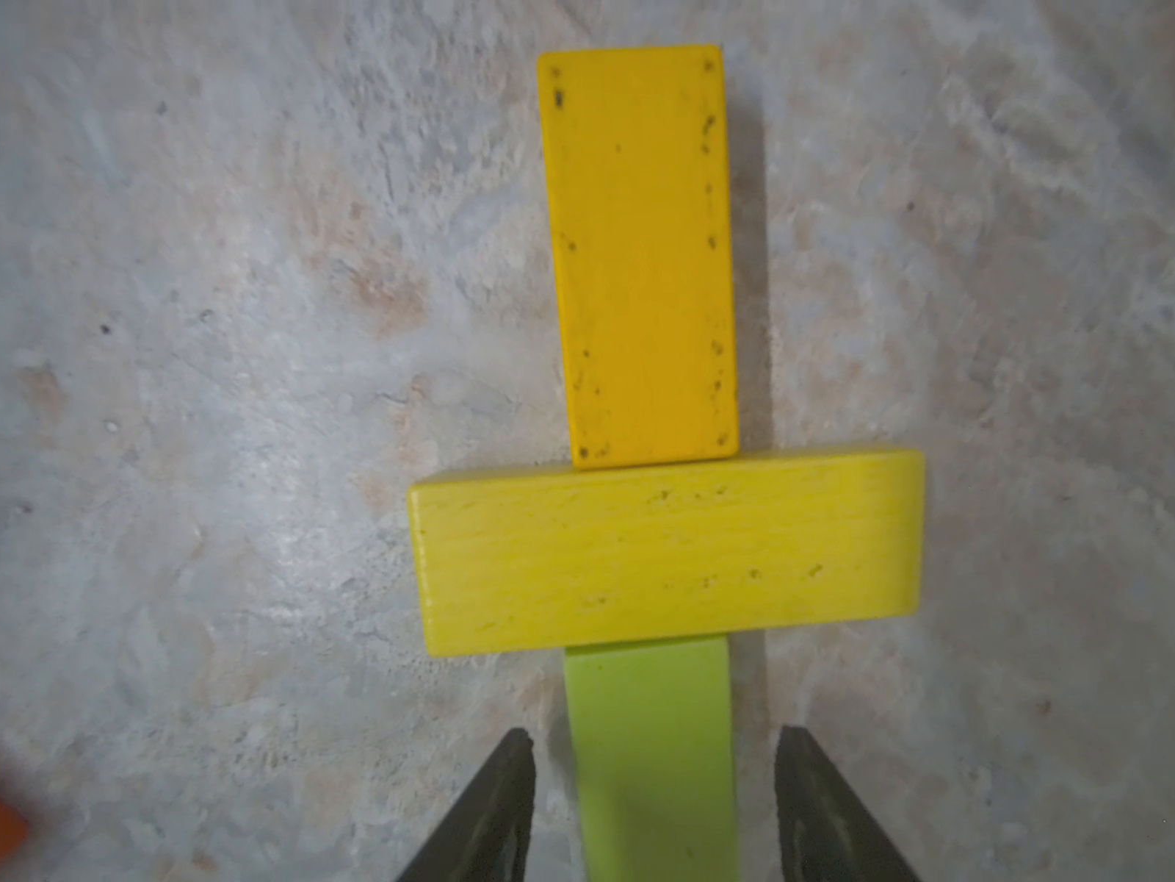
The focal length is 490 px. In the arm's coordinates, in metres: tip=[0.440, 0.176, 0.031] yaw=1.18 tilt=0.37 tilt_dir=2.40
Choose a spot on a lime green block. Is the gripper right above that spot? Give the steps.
Lime green block: pixel (653, 763)
Where the gripper would land: (656, 749)
Error right in the picture ≈ 0.000 m
Error up in the picture ≈ -0.002 m
Picture right, in the arm's axes = (cos(yaw), sin(yaw)) = (cos(1.18), sin(1.18)) = (0.381, 0.925)
Picture up, in the arm's axes = (-sin(yaw), cos(yaw)) = (-0.925, 0.381)
Move = error right × picture right + error up × picture up = 0.000 × (0.381, 0.925) + (-0.002) × (-0.925, 0.381) = (0.002, -0.001) m
New position = tip + move = (0.440, 0.176) + (0.002, -0.001) = (0.442, 0.175) m
Distance to move = √(0.002² + (-0.001)²) = 0.002 m
Lined up (within 0.02 m)? 0.002 < 0.02, so yes
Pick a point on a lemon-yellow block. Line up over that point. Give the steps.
Lemon-yellow block: pixel (668, 550)
Where the gripper would land: (656, 749)
Error right in the picture ≈ 0.002 m
Error up in the picture ≈ 0.037 m
Picture right, in the arm's axes = (cos(yaw), sin(yaw)) = (cos(1.18), sin(1.18)) = (0.381, 0.925)
Picture up, in the arm's axes = (-sin(yaw), cos(yaw)) = (-0.925, 0.381)
Move = error right × picture right + error up × picture up = 0.002 × (0.381, 0.925) + 0.037 × (-0.925, 0.381) = (-0.033, 0.016) m
New position = tip + move = (0.440, 0.176) + (-0.033, 0.016) = (0.407, 0.192) m
Distance to move = √((-0.033)² + 0.016²) = 0.037 m
Lined up to begin with (within 0.02 m)? 0.037 ≥ 0.02, so no
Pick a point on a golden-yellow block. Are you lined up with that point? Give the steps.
Golden-yellow block: pixel (640, 252)
Where the gripper would land: (656, 749)
Error right in the picture ≈ -0.004 m
Error up in the picture ≈ 0.085 m
Picture right, in the arm's axes = (cos(yaw), sin(yaw)) = (cos(1.18), sin(1.18)) = (0.381, 0.925)
Picture up, in the arm's axes = (-sin(yaw), cos(yaw)) = (-0.925, 0.381)
Move = error right × picture right + error up × picture up = -0.004 × (0.381, 0.925) + 0.085 × (-0.925, 0.381) = (-0.080, 0.029) m
New position = tip + move = (0.440, 0.176) + (-0.080, 0.029) = (0.360, 0.205) m
Distance to move = √((-0.080)² + 0.029²) = 0.085 m
Lined up (within 0.02 m)? 0.085 ≥ 0.02, so no
